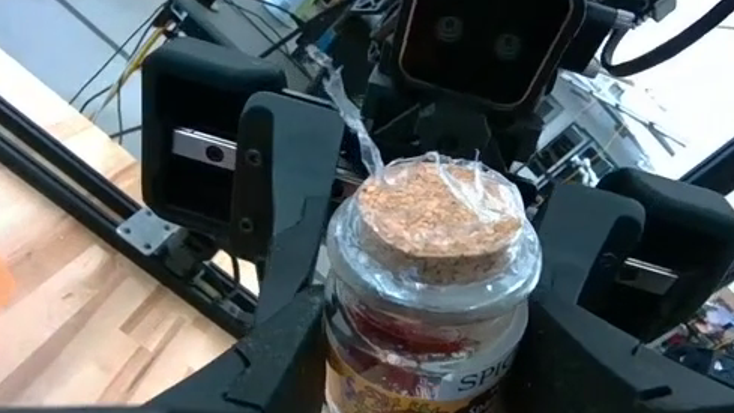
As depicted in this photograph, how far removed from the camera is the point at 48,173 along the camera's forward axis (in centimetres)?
59.2

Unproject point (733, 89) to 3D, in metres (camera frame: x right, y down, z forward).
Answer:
(2.572, -0.822, 3.376)

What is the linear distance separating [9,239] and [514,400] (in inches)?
22.87

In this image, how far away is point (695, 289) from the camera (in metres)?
0.150

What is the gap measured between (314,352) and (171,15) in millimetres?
1110

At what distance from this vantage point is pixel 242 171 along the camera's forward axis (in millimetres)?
141

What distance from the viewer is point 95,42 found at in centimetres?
274.9

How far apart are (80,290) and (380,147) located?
1.631 feet

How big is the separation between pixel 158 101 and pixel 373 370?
109mm

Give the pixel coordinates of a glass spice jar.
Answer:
(431, 322)

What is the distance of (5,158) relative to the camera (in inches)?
22.43

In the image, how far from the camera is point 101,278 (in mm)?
556

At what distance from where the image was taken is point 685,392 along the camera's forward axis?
0.195 feet

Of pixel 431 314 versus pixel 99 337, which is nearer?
pixel 431 314

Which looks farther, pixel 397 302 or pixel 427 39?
pixel 427 39

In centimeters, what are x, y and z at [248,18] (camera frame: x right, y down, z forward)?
(-28.9, -45.7, 119.7)

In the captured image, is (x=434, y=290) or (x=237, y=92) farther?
(x=237, y=92)

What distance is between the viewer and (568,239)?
130 mm
